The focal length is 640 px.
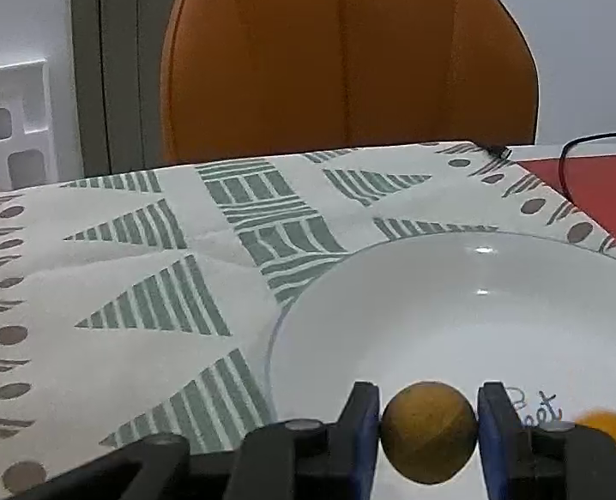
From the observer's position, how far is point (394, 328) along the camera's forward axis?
0.289 meters

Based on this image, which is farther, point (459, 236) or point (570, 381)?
point (459, 236)

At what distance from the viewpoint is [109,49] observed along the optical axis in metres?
1.520

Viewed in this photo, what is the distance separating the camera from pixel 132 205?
42.2 centimetres

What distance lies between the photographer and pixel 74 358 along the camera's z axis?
0.938ft

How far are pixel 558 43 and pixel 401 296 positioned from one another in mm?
1020

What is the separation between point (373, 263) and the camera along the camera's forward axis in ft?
0.987

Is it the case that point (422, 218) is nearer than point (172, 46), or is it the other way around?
point (422, 218)

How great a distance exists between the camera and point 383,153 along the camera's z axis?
19.80 inches

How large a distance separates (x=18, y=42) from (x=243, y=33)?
1.060 metres

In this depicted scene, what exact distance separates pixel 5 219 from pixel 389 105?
20.16 inches

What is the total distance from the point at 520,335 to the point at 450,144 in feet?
0.863

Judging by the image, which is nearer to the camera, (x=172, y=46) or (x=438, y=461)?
(x=438, y=461)

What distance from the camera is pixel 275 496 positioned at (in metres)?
0.081

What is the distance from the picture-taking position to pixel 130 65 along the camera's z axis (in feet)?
5.107

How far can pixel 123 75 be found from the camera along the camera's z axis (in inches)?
61.52

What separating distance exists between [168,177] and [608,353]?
32.0cm

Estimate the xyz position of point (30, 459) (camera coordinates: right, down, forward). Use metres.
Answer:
(-0.116, 0.083, 0.233)

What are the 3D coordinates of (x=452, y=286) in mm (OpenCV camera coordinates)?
(71, 18, 308)

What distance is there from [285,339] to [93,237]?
18.3cm

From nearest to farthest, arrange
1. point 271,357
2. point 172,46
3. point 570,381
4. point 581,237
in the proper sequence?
point 271,357
point 570,381
point 581,237
point 172,46

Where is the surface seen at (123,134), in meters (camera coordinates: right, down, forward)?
(-0.500, -0.301, 1.636)

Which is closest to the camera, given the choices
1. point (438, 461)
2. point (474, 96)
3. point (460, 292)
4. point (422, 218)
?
point (438, 461)
